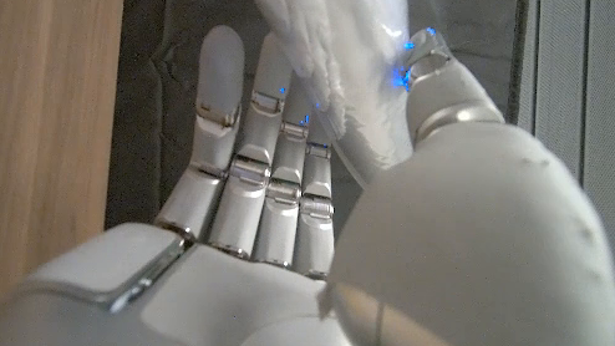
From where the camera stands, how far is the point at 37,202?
1.011 ft

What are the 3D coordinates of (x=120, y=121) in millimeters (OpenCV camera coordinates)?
(-331, -83, 488)

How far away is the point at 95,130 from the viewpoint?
0.42 meters

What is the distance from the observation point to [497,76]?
0.67 meters

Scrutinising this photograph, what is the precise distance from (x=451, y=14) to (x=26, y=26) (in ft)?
2.38

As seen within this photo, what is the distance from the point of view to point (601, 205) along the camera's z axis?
106.4 cm

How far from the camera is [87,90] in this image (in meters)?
0.40

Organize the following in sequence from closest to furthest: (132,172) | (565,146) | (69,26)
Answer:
(69,26)
(132,172)
(565,146)

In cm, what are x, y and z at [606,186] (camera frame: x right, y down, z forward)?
(111.6, 5.0, 106.1)

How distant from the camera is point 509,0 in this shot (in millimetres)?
688

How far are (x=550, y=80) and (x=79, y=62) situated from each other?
5.245ft

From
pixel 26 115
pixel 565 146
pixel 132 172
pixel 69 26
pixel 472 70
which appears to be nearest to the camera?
pixel 26 115

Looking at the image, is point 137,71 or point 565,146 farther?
point 565,146

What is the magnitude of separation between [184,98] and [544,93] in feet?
4.83

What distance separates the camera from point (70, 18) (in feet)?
1.18

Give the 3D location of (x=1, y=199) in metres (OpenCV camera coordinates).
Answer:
(-0.299, 0.025, 0.262)

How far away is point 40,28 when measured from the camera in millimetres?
309

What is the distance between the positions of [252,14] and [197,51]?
122 mm

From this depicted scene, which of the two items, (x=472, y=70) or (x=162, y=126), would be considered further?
(x=472, y=70)

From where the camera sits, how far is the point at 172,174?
498mm

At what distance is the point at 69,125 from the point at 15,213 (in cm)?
12.6

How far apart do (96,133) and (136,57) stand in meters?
0.15

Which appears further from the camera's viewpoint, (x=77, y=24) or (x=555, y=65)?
(x=555, y=65)
